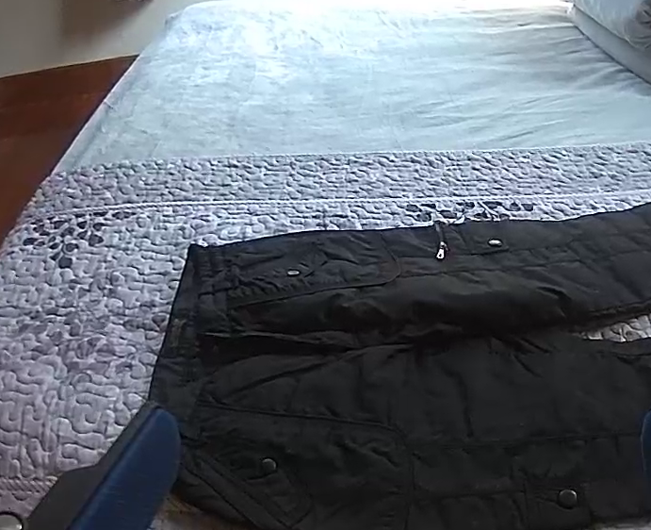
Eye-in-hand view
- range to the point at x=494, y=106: 42.9 inches.
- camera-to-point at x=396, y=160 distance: 37.2 inches.
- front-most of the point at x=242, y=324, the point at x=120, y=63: The point at x=242, y=324.
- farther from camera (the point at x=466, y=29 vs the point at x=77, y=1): The point at x=77, y=1.
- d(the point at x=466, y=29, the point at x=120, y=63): 61.3 inches.
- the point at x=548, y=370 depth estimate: 22.1 inches.
